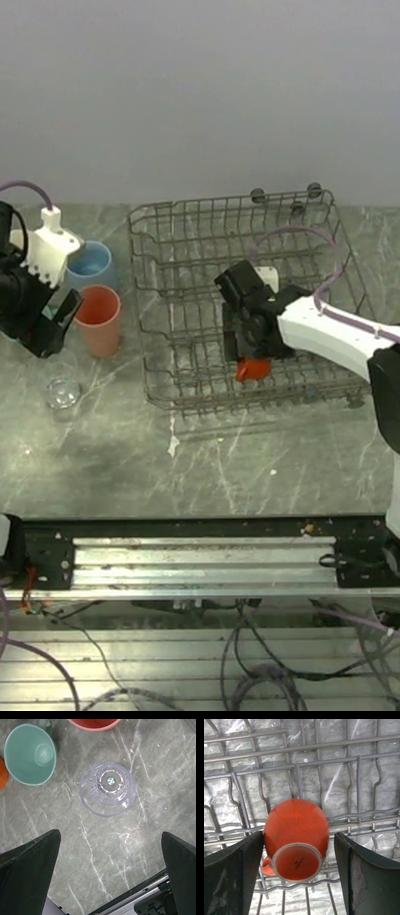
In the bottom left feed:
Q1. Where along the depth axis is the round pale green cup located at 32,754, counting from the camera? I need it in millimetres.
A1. The round pale green cup located at 32,754 is at a depth of 343 mm.

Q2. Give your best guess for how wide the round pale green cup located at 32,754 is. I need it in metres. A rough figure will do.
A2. From the image, the width of the round pale green cup located at 32,754 is estimated at 0.09 m.

